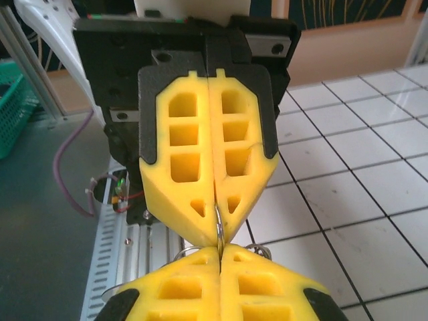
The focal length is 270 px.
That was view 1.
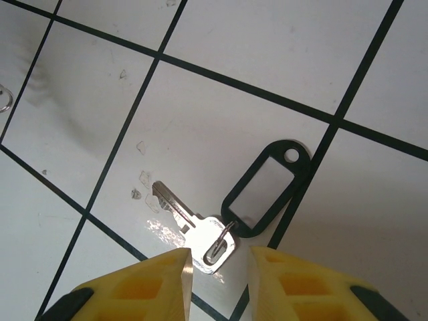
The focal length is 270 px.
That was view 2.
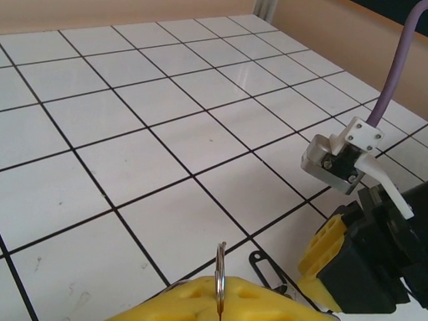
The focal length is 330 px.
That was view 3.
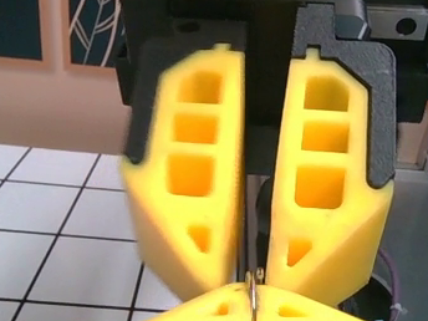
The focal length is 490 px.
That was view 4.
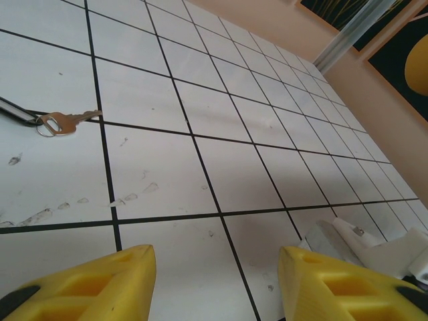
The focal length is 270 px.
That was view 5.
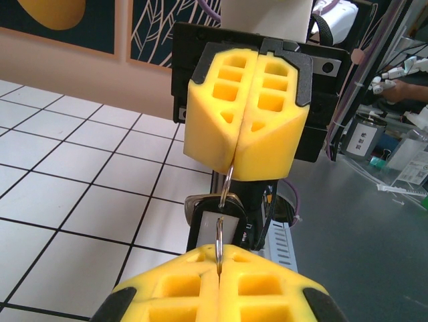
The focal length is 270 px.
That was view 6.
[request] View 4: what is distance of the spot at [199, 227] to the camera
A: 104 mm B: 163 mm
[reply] A
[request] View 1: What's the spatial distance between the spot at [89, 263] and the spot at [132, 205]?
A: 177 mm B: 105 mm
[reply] B
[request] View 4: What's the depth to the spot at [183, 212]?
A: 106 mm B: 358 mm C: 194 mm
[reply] A
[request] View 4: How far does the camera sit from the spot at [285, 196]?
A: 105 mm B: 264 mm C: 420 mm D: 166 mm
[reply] A
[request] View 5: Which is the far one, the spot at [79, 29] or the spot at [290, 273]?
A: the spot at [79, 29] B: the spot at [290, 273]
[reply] A
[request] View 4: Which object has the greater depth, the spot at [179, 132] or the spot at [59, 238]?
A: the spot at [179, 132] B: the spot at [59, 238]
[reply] B
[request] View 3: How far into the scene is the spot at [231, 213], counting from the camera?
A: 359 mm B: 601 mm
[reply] A
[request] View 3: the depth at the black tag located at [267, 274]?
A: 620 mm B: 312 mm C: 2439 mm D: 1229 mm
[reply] B
